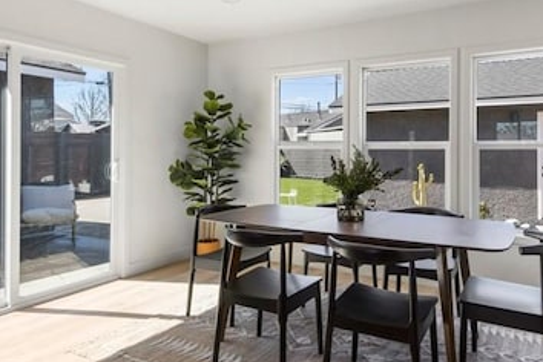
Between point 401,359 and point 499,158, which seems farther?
point 499,158

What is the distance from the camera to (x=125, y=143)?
4365 mm

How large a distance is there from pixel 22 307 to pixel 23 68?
1926 millimetres

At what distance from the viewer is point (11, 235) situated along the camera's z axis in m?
3.61

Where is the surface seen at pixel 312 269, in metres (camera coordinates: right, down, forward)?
(0.47, 0.94, 4.54)

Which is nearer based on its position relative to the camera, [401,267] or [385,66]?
[401,267]

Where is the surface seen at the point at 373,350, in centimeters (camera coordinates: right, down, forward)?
(66, 106, 264)

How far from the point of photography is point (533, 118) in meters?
3.28

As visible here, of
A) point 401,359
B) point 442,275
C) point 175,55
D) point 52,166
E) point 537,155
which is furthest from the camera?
point 175,55

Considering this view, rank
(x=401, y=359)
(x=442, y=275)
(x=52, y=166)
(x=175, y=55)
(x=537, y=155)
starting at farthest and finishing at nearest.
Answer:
(x=175, y=55)
(x=52, y=166)
(x=537, y=155)
(x=401, y=359)
(x=442, y=275)

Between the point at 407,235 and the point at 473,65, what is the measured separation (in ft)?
7.15

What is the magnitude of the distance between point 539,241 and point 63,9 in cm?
401

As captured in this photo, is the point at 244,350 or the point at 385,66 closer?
the point at 244,350

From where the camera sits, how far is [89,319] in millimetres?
3381

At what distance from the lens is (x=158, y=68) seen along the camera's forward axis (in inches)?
182

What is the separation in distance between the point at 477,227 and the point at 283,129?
281cm

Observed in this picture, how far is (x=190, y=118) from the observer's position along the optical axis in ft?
16.6

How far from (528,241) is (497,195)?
149 centimetres

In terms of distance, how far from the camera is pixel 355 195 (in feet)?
8.60

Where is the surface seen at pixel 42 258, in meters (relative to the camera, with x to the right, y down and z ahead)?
(-1.95, 0.65, 3.94)

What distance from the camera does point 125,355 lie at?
279 cm

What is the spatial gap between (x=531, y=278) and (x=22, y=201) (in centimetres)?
425

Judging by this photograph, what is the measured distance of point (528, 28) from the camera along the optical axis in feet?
10.4
